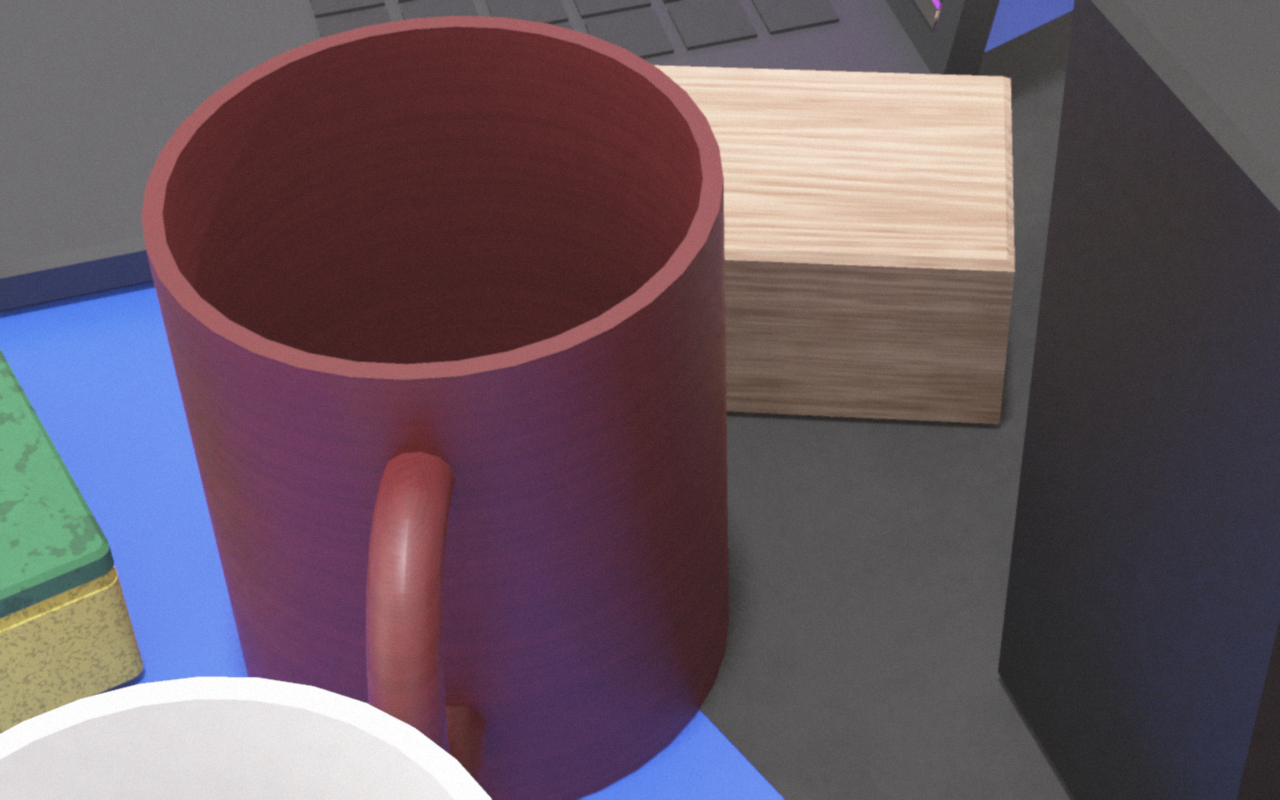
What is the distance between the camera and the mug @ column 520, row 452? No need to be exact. 12 inches.
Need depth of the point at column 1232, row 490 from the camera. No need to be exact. 11 inches.
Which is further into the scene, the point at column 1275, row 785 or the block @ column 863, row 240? The block @ column 863, row 240.
